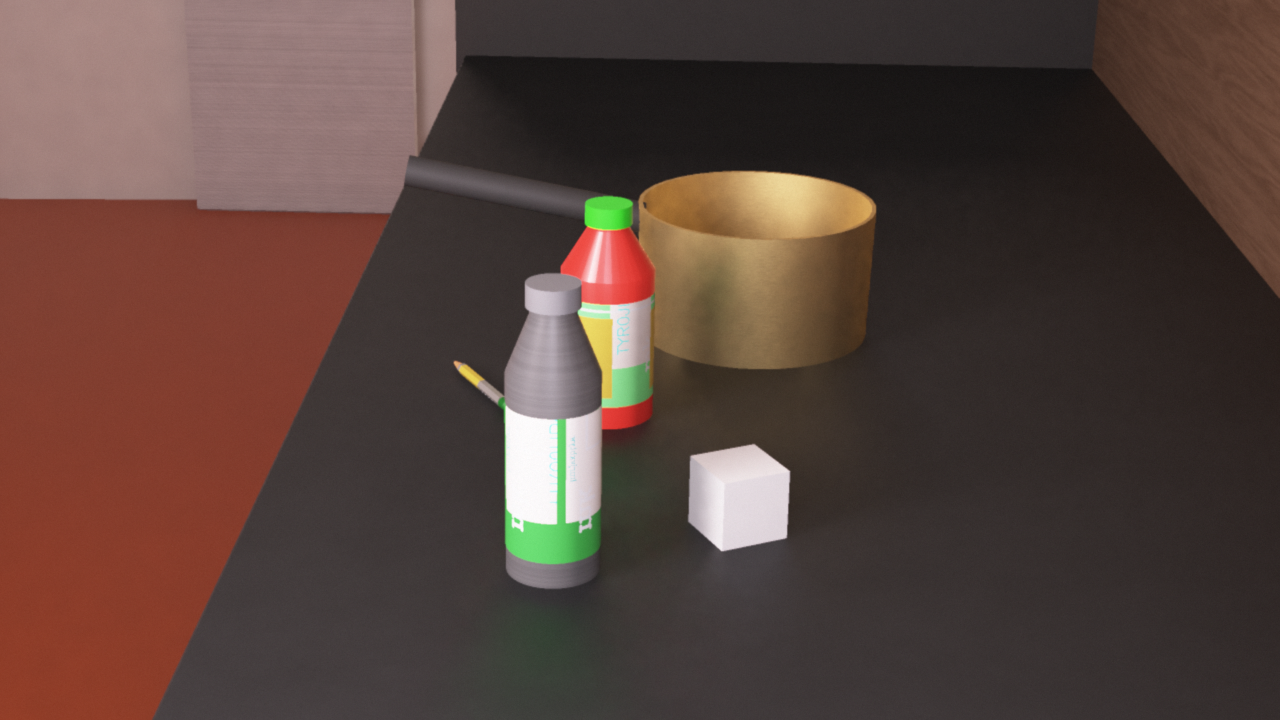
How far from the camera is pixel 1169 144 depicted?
192.6 centimetres

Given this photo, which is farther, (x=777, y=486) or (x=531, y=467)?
(x=777, y=486)

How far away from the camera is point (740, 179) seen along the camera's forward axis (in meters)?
1.53

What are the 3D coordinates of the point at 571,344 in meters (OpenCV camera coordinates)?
(-0.036, -0.008, 1.058)

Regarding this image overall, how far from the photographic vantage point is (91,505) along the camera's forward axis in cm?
269.9

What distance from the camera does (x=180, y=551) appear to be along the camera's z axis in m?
2.58

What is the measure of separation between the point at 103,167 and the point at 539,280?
10.197 feet

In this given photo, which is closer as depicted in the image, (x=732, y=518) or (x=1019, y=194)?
(x=732, y=518)

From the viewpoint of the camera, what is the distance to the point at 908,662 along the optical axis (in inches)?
40.47

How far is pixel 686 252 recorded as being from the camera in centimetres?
139.2

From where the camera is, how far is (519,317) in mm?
1496

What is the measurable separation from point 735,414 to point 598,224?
16.1 cm

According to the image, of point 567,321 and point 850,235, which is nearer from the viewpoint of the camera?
point 567,321

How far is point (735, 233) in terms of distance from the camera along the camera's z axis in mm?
1540

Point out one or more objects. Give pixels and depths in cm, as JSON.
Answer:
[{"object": "bottle", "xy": [553, 441], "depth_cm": 106.5}]

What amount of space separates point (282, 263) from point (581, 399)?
8.768 ft

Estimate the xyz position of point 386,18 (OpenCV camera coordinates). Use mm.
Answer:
(-476, -641, 3803)

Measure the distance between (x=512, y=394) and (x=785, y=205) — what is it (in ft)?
1.68
